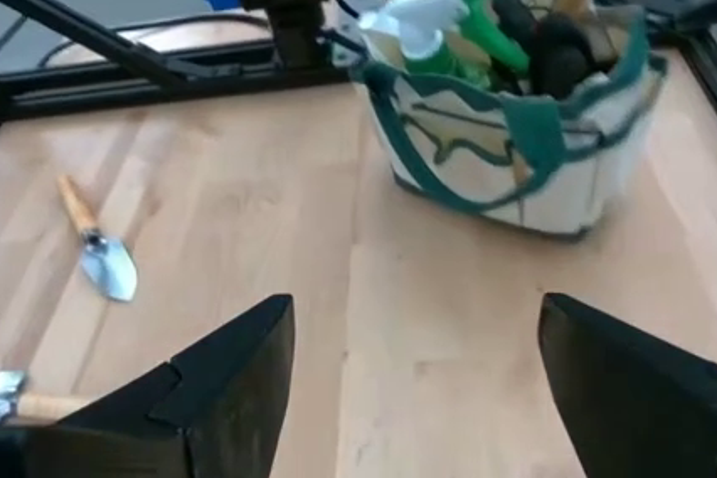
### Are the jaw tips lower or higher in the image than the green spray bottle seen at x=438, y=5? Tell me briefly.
In the image, the jaw tips appear lower than the green spray bottle seen at x=438, y=5.

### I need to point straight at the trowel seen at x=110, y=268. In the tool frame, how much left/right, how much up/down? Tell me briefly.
Go 21.5 cm left and 13.3 cm down.

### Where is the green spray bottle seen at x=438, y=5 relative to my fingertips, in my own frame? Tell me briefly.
Should be 3.7 cm right, 6.4 cm up and 26.8 cm forward.

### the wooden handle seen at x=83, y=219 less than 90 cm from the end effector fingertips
Yes

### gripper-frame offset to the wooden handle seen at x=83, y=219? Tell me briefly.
Shift 25.5 cm left, 10.7 cm down and 34.9 cm forward.

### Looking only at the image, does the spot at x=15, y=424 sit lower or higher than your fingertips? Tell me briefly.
The spot at x=15, y=424 is lower in the image.

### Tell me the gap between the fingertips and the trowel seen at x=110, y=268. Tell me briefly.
Close to 39.6 cm.

